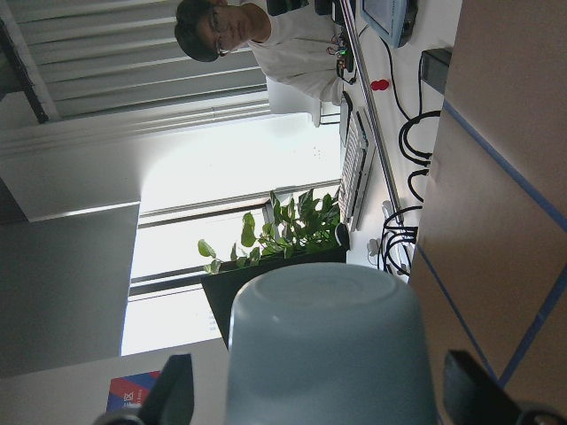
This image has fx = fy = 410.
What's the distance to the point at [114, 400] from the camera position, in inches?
92.8 in
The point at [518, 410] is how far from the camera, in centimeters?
11.2 cm
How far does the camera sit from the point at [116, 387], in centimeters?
242.1 cm
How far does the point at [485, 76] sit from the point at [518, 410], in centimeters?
36.8 cm
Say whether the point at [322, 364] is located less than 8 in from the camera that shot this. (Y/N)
Y
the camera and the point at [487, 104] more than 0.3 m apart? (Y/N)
Y
